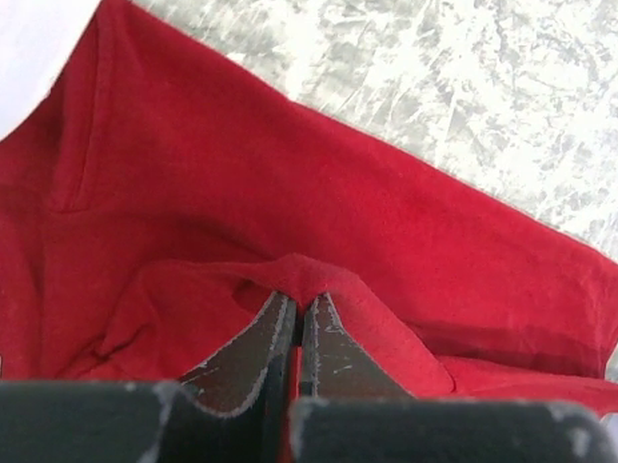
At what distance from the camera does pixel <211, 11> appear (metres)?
Approx. 0.207 m
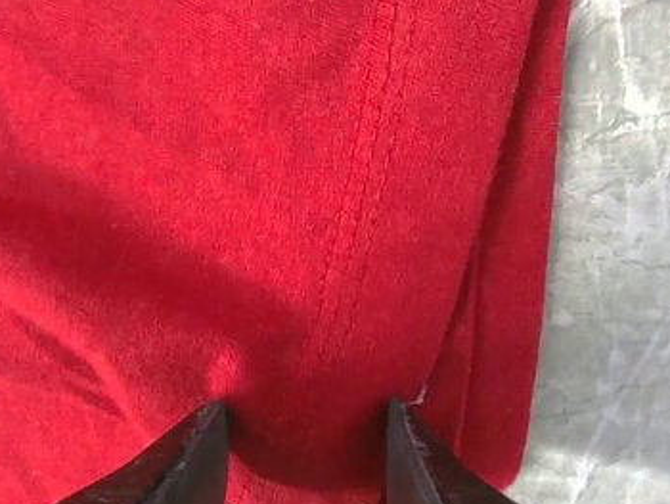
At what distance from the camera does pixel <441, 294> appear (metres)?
Approx. 0.141 m
